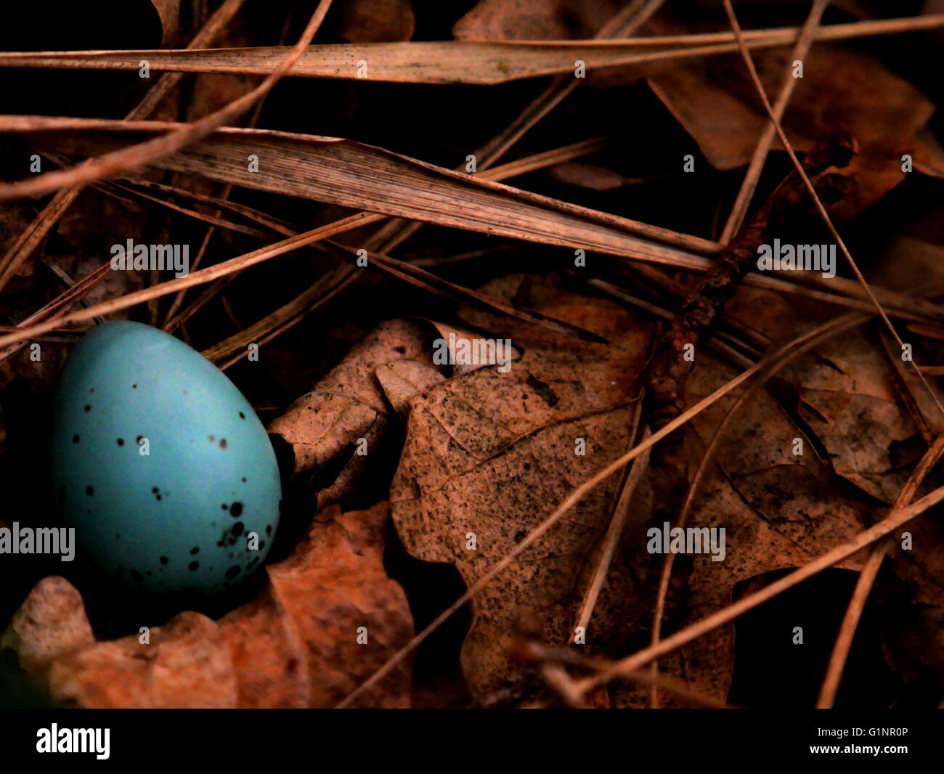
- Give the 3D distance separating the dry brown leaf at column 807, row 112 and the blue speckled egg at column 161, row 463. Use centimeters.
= 8.0
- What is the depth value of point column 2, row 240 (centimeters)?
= 9.8
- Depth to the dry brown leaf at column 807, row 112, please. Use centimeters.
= 11.2
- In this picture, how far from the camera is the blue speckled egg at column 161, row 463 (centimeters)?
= 8.5
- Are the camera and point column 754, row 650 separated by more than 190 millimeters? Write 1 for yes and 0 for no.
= 0
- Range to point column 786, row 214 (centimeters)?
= 10.1
